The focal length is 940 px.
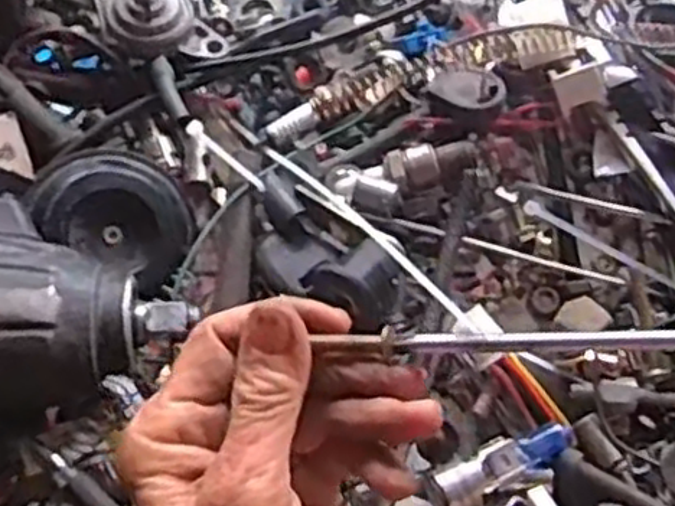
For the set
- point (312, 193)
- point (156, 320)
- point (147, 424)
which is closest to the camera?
point (147, 424)

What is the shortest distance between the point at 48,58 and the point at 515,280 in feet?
0.779

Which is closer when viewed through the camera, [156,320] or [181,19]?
[156,320]

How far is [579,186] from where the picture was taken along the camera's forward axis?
0.403 metres

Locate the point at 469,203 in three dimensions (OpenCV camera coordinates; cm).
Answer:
(5.6, -2.1, 39.5)

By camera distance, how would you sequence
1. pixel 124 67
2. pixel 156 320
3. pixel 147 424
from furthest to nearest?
1. pixel 124 67
2. pixel 156 320
3. pixel 147 424

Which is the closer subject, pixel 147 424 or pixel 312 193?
pixel 147 424

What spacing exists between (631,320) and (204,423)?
184mm

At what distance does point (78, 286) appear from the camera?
34.2cm

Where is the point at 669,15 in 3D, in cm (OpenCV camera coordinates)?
(14.6, -10.5, 40.6)

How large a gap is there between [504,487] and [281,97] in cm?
19.6

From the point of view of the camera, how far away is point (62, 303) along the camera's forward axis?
0.335m

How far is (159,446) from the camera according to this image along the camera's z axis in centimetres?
29.4

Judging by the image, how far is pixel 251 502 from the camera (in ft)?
0.894

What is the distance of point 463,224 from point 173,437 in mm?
162

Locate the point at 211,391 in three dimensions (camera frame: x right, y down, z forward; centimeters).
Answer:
(-4.0, 4.4, 30.5)

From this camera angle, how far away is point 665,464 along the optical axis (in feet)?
1.183

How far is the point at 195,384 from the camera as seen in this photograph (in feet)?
1.000

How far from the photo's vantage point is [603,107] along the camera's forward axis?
39.9cm

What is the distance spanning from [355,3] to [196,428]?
0.761ft

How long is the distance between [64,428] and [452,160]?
0.612 feet

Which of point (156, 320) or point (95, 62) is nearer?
point (156, 320)

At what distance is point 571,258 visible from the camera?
15.58 inches
